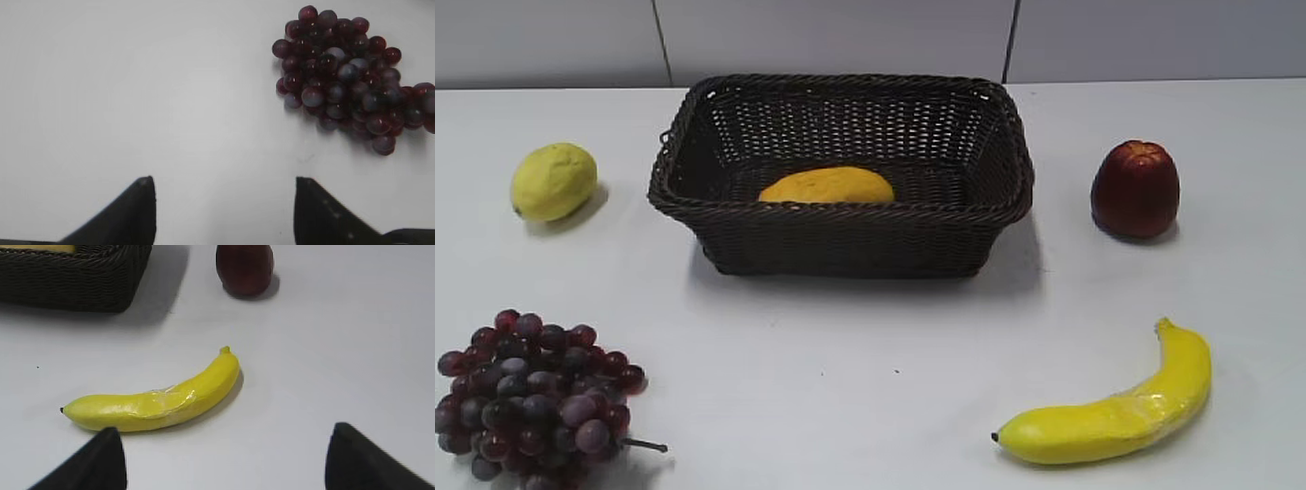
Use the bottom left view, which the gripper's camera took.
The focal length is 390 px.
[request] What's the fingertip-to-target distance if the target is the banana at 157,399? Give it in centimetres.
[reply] roughly 25.3 centimetres
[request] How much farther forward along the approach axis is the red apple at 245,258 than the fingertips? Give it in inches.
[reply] roughly 14.4 inches
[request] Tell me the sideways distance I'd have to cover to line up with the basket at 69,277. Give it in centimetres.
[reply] left 16.3 centimetres
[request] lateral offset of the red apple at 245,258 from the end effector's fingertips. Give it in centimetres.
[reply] right 2.7 centimetres
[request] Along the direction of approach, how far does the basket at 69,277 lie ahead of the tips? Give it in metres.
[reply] roughly 0.337 metres
